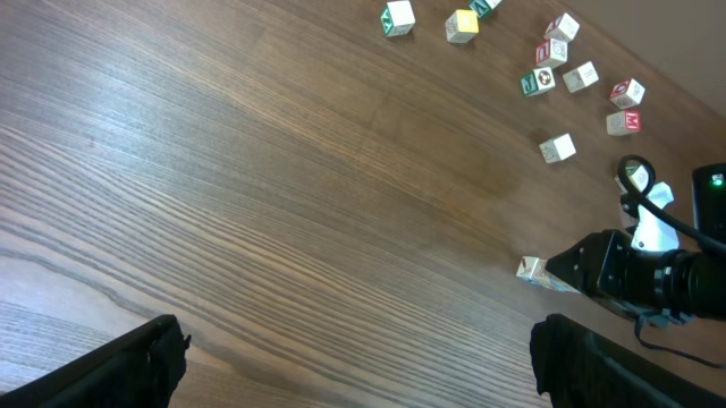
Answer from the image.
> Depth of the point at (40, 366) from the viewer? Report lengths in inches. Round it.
14 in
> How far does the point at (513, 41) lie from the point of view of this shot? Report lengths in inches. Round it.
21 in
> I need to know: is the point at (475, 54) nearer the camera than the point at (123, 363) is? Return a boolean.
false
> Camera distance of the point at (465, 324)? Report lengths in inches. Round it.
19 in
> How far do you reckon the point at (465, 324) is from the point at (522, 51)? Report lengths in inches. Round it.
16 in
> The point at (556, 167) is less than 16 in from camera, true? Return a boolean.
false
